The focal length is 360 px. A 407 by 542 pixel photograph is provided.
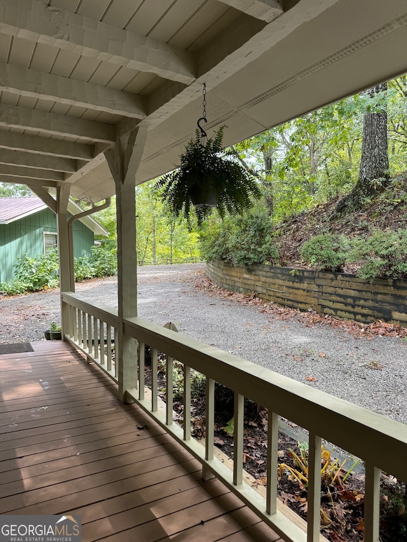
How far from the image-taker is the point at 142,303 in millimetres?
8750

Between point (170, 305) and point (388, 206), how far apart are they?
490 centimetres

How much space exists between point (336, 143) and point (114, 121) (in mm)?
3924

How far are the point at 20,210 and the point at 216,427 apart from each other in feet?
38.7

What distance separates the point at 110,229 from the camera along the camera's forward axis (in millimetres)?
20438

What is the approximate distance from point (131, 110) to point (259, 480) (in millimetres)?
2502

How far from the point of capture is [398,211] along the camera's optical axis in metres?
6.50

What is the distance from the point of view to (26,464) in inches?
86.4

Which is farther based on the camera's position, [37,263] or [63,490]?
[37,263]

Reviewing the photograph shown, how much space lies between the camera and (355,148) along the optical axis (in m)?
11.5

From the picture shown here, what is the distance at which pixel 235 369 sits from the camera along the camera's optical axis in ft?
5.65

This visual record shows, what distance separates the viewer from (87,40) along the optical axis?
157 cm

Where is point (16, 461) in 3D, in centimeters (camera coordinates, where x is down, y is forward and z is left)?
(117, 222, 115)

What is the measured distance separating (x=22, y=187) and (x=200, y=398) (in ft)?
96.3

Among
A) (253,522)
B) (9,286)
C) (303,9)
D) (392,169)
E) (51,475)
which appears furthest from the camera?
(9,286)

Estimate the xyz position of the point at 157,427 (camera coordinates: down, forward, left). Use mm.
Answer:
(1163, 2676, 341)

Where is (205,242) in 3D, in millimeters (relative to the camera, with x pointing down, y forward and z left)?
(-820, 10359, -64)

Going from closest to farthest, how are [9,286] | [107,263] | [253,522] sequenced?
[253,522], [9,286], [107,263]

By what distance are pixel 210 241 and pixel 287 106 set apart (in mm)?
7919

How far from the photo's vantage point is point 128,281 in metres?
3.09

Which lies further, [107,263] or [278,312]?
[107,263]

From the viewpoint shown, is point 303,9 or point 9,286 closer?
point 303,9

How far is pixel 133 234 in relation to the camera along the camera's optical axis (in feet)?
10.2
